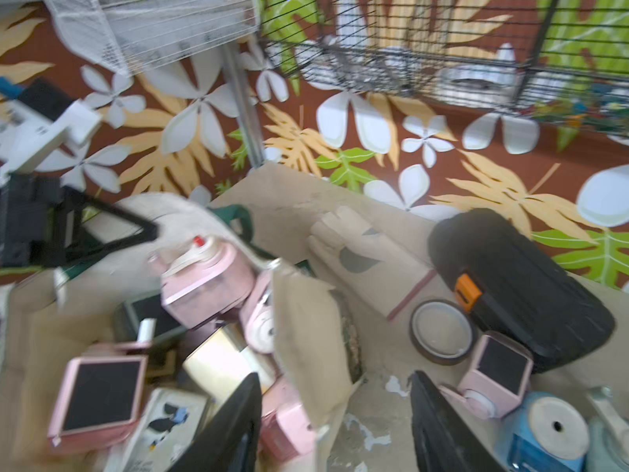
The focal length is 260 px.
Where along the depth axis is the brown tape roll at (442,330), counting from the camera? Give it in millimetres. About 393 mm
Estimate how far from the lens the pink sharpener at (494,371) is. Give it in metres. About 0.28 m
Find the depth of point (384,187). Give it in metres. About 0.61 m
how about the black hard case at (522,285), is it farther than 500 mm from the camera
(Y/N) N
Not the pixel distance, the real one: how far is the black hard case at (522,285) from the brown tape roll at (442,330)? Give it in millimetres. About 126 mm
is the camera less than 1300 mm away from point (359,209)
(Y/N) Y
